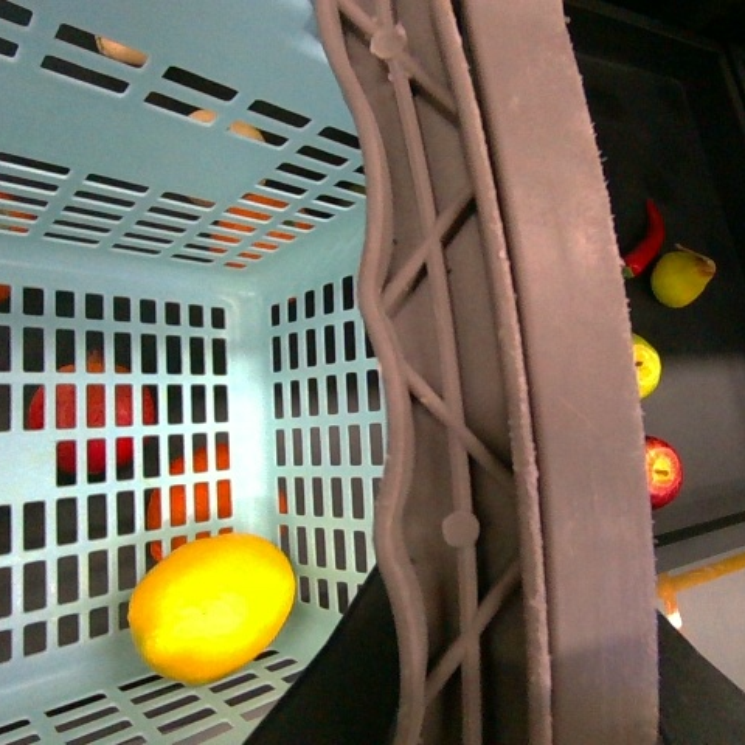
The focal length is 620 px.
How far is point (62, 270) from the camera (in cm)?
29.7
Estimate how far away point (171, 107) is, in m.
0.20
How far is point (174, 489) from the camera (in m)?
0.32
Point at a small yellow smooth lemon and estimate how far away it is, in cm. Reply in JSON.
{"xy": [213, 604], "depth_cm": 28.0}
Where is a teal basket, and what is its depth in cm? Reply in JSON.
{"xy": [112, 224], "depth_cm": 27.6}
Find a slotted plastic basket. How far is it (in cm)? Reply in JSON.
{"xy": [191, 252], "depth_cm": 31.2}
